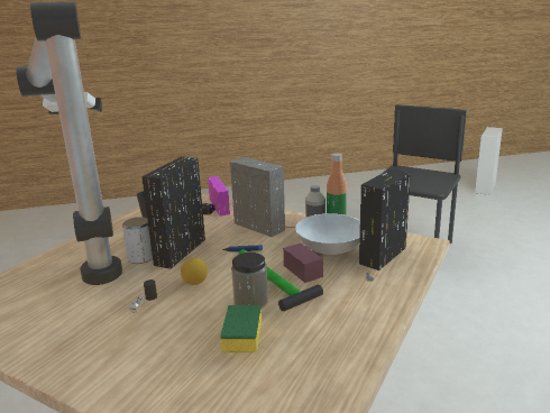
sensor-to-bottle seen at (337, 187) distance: 1.45 m.
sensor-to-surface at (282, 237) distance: 1.46 m.
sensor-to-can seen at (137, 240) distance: 1.31 m.
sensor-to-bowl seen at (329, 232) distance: 1.45 m.
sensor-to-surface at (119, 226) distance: 1.58 m.
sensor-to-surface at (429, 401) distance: 1.89 m.
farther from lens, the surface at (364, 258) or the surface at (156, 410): The surface at (364, 258).
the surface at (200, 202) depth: 1.41 m.
